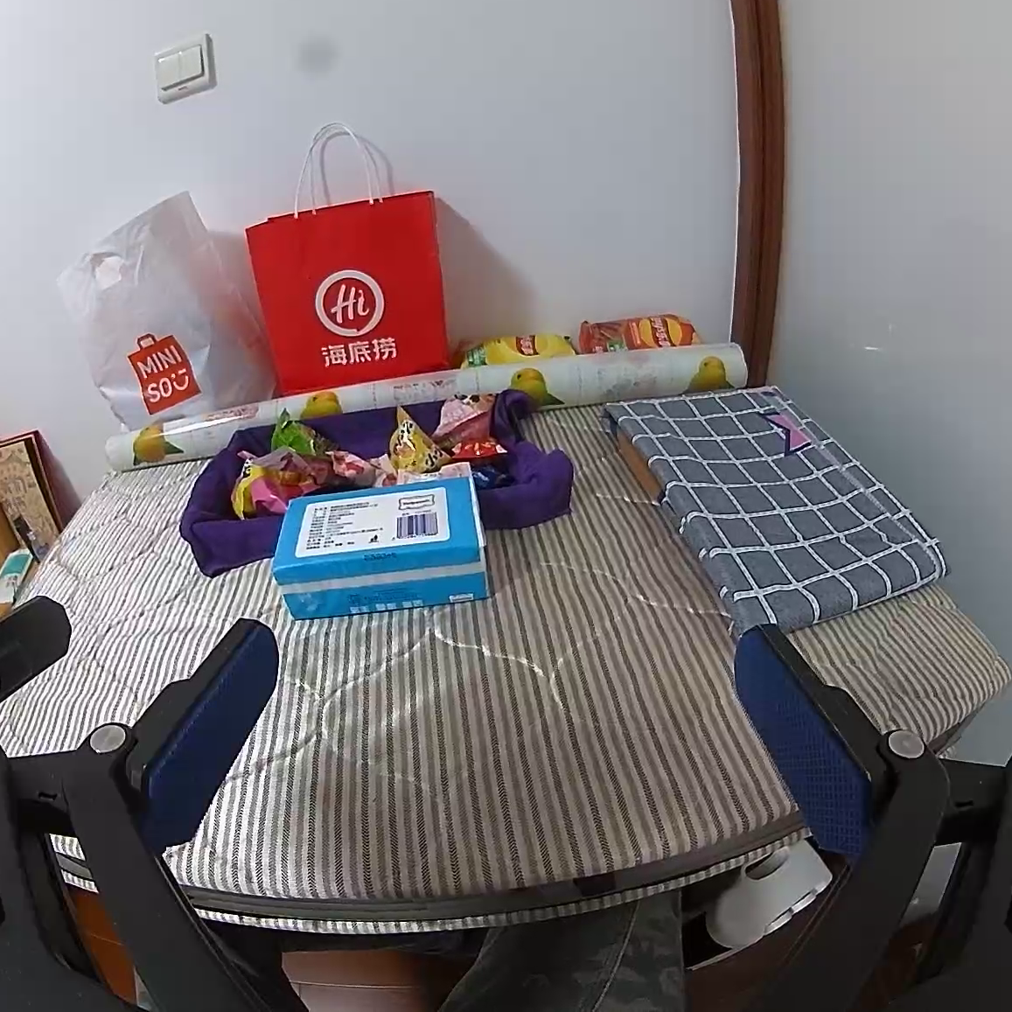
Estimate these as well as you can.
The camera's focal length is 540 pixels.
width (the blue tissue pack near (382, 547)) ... 96 mm
